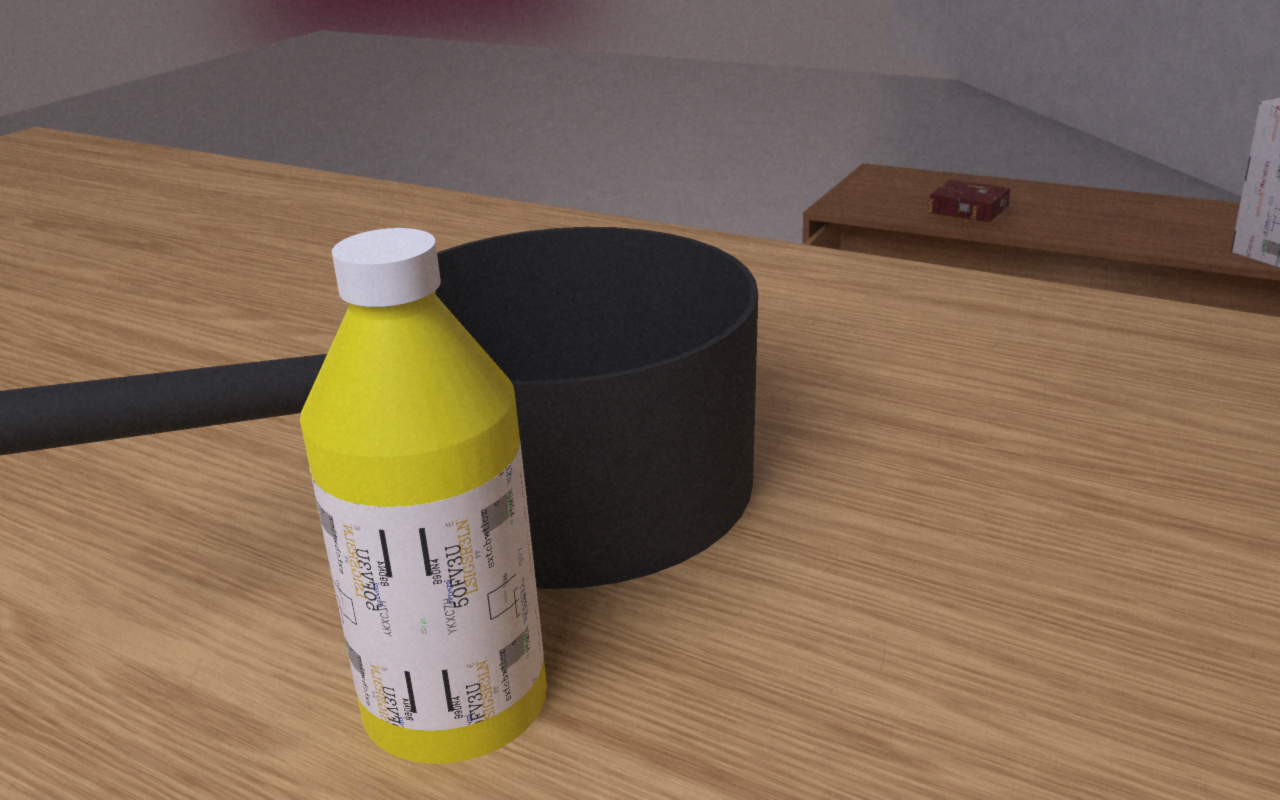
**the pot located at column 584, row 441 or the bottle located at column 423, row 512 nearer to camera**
The bottle

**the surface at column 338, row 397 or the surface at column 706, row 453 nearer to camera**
The surface at column 338, row 397

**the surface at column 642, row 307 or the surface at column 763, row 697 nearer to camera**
The surface at column 763, row 697

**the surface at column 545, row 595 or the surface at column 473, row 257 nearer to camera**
The surface at column 545, row 595

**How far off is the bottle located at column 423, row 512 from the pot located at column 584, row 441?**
~10.7 centimeters

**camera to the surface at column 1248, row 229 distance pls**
~139.2 centimeters

